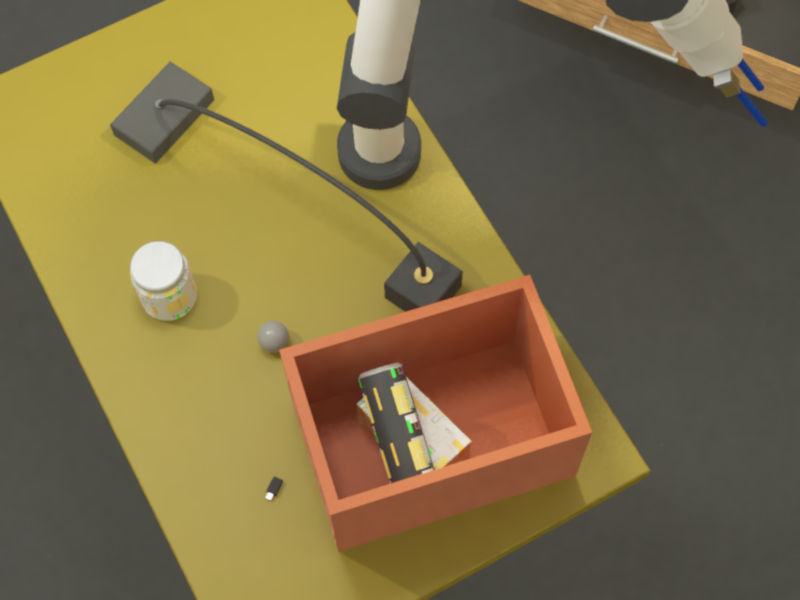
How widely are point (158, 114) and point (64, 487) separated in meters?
0.898

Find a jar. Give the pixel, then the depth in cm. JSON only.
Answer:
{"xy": [163, 280], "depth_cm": 170.4}

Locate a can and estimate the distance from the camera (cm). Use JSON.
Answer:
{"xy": [396, 422], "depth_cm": 158.1}

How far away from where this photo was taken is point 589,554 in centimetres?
244.1

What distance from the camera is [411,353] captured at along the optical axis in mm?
1692

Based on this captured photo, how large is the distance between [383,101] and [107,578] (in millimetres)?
1156

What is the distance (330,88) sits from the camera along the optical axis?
1922 millimetres

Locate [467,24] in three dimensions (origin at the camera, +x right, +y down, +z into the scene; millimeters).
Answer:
(138, -563, 2879)

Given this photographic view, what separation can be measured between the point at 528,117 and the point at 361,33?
123.8 cm

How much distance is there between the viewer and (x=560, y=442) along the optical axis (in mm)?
1541

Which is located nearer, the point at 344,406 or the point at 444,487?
the point at 444,487

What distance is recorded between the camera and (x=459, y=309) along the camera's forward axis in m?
1.614

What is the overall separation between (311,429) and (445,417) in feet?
0.592

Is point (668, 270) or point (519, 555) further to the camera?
point (668, 270)

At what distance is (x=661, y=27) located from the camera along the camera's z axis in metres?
1.494

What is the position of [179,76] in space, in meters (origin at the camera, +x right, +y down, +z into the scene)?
(-0.296, -0.301, 1.894)

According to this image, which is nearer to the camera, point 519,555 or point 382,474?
point 382,474

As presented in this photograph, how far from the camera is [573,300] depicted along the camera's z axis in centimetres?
263.2

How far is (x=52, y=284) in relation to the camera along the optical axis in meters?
1.810
